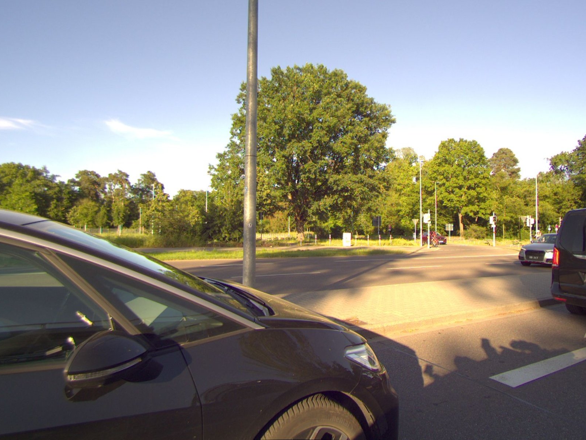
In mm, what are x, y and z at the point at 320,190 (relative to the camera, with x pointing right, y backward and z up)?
(3885, -50989, 4087)

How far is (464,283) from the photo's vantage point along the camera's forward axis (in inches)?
329

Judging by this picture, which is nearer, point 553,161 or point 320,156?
point 320,156

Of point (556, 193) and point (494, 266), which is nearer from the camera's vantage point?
point (494, 266)

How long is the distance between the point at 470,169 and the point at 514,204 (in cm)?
1131

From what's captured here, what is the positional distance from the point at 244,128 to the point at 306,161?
3162cm

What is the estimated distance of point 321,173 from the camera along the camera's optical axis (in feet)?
133

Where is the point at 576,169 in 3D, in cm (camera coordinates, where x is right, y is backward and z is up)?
(6071, -7618, 1033)

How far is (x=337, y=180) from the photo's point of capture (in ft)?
127

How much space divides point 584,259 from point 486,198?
77.1 metres

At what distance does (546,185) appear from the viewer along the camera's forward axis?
7698 cm

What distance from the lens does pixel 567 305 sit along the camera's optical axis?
6.41m

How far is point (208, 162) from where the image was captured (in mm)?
44177

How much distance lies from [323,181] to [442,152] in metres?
40.6

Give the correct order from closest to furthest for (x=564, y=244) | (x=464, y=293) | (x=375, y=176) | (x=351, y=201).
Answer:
1. (x=564, y=244)
2. (x=464, y=293)
3. (x=375, y=176)
4. (x=351, y=201)

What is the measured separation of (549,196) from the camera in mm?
76320

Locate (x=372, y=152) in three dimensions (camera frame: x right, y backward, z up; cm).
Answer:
(822, -3729, 674)

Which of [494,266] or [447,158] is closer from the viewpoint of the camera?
[494,266]

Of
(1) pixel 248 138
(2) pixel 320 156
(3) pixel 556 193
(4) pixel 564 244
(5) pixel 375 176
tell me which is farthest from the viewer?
(3) pixel 556 193

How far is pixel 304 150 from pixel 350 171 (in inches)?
220

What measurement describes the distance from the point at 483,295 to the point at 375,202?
33581 mm

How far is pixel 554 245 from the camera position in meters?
6.00

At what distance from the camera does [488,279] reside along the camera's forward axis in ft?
29.8
